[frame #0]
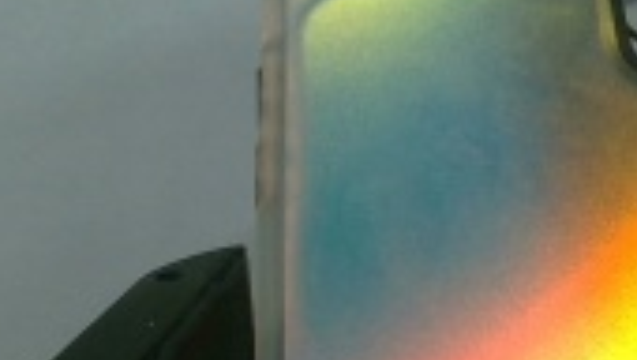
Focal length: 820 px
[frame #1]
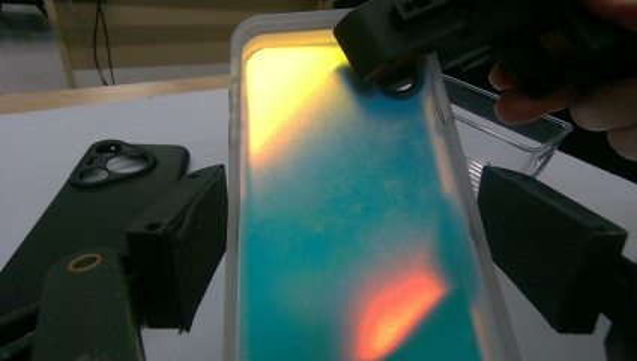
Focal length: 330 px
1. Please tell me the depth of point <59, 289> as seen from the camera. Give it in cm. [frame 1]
5.6 cm
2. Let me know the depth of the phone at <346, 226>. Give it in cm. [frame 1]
9.0 cm
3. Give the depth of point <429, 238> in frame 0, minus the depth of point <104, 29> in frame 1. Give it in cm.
-116.2 cm
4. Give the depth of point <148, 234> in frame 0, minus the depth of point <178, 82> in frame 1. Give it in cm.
-29.0 cm
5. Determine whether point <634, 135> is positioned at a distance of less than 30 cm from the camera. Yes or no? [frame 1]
Yes
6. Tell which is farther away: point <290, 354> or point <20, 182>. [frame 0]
Point <20, 182>
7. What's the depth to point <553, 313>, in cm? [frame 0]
9.0 cm
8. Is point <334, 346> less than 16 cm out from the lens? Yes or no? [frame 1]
Yes
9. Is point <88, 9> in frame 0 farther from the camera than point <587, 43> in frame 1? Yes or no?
Yes
